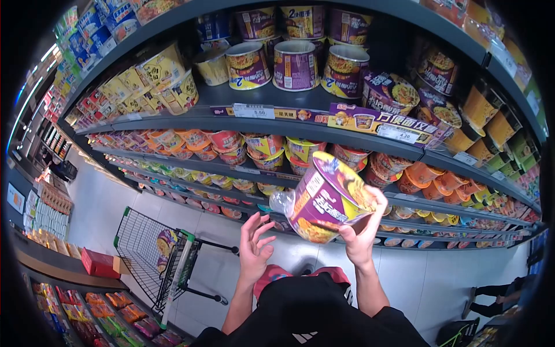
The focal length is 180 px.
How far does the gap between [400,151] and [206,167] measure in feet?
2.411

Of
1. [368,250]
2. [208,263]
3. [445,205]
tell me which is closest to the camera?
[368,250]

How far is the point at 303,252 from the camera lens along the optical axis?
139.3 centimetres

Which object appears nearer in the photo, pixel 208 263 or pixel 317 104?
pixel 317 104

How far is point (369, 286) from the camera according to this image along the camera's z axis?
0.305m

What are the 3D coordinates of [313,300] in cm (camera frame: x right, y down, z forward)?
(8.7, 31.4, 39.3)

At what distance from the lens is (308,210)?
26.8 centimetres

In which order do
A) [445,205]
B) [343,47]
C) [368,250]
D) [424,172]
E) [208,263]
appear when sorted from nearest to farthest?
1. [368,250]
2. [343,47]
3. [424,172]
4. [445,205]
5. [208,263]

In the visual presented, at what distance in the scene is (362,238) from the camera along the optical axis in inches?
11.00

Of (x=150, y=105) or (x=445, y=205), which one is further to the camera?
(x=445, y=205)

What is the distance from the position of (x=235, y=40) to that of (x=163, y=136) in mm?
460

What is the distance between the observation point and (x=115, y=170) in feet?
4.730

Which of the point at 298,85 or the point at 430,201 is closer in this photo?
the point at 298,85

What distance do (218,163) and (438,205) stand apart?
0.954m

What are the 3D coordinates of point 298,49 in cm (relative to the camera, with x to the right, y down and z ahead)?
(5.4, -39.3, 42.4)

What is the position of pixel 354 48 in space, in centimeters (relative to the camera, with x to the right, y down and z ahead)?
(21.3, -38.0, 37.3)

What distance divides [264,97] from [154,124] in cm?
44.1

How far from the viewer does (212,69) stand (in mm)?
429

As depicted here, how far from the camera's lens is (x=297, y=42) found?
0.412 meters

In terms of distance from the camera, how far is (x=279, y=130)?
1.435 ft

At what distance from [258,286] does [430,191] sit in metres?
0.776

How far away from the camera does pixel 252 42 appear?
0.423 meters

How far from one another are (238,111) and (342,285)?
0.600m
